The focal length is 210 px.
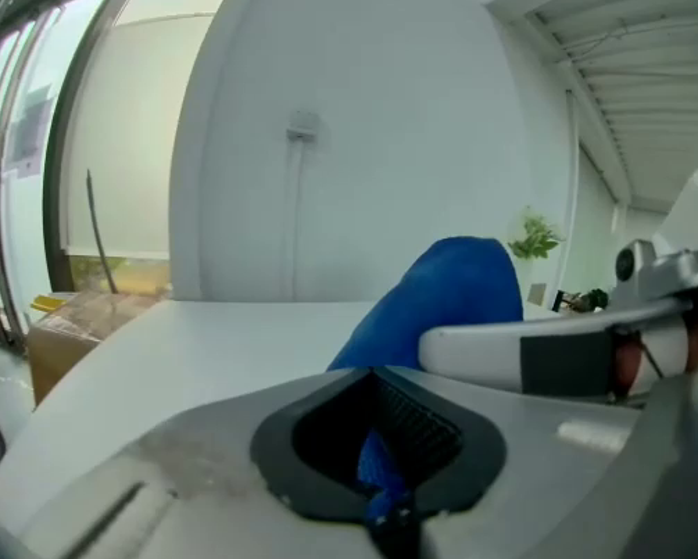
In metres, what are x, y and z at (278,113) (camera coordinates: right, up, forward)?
(-0.215, 0.475, 0.487)

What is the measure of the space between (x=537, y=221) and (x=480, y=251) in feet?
1.637

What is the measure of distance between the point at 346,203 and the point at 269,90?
0.417 metres

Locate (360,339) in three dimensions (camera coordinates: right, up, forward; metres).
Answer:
(0.006, -0.034, 0.117)

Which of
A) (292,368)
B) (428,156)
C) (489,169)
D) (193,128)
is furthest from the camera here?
(489,169)

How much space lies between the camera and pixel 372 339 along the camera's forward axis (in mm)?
113

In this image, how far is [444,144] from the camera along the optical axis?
650mm

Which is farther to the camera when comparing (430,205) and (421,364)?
(430,205)

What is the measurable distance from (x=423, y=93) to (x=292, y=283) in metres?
0.830

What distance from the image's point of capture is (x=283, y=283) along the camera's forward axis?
0.646 m

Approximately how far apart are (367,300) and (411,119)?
0.667 meters

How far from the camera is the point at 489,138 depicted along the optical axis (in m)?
0.693

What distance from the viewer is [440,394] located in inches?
2.86

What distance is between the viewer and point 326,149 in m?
0.560

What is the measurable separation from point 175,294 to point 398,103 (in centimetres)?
94.4

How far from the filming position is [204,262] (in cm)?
55.6

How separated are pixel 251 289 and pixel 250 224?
0.647 ft

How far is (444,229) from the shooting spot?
0.756 metres

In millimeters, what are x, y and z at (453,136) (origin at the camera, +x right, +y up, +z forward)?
(401, 556, 648)

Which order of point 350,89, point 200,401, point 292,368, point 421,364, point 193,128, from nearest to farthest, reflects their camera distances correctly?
1. point 421,364
2. point 200,401
3. point 292,368
4. point 193,128
5. point 350,89

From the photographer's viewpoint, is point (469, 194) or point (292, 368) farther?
point (469, 194)

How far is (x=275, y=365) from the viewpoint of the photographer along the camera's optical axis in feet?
1.038
